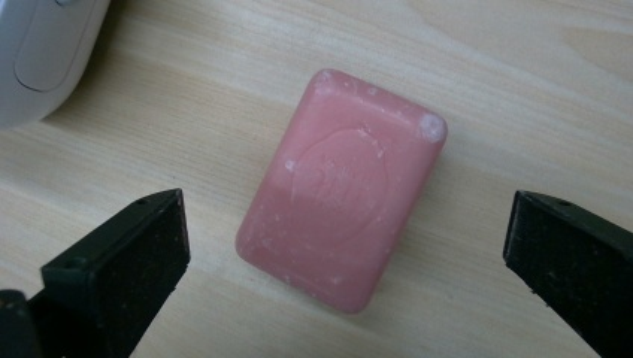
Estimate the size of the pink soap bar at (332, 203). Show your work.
Physical size ≈ 7.4 cm
Endpoints: (293, 286), (386, 92)
Size in the image = sqrt((386 - 293)^2 + (286 - 92)^2) = 215 px
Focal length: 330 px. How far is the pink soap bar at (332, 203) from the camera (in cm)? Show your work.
Depth = focal length * physical size / size in the image = 330 * 7.4 / 215 = 11.4 cm
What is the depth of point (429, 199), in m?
0.136
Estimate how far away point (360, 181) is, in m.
0.109
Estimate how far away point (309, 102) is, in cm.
11.4
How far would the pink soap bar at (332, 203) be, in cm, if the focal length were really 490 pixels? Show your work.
Depth = focal length * physical size / size in the image = 490 * 7.4 / 215 = 16.9 cm
